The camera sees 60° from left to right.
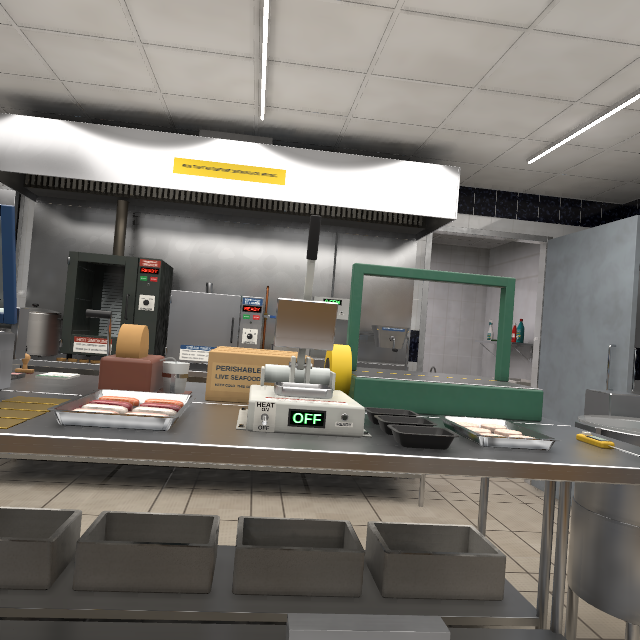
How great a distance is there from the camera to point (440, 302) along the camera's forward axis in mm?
7336

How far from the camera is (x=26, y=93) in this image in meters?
3.373

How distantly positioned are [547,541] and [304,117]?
105.38 inches

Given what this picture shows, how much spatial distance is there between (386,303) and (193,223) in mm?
1667

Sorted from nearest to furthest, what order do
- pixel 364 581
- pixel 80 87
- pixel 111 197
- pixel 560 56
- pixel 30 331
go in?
pixel 364 581 < pixel 560 56 < pixel 80 87 < pixel 30 331 < pixel 111 197

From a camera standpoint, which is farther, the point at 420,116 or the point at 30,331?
the point at 30,331

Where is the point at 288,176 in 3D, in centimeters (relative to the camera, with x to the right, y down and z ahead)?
(-20.1, -91.6, 350.7)

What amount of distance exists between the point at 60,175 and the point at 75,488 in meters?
1.984

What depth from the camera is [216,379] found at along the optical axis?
176.0 cm

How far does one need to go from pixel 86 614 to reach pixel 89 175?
8.353 feet

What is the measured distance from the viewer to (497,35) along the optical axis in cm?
234.6

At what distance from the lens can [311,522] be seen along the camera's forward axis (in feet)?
7.175

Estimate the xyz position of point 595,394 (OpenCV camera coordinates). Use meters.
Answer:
(1.134, 0.307, 2.260)

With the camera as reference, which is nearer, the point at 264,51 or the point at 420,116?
the point at 264,51

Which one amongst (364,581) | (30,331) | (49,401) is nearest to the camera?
(49,401)

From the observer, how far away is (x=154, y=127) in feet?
12.449

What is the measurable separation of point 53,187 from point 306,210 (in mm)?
1821

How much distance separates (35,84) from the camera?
3.229 meters

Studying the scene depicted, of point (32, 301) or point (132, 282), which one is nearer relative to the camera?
point (132, 282)

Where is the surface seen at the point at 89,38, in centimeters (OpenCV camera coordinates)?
(-111.1, -135.6, 264.6)

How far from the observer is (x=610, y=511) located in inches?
70.25

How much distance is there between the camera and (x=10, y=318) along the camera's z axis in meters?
1.541

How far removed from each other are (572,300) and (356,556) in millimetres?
3071
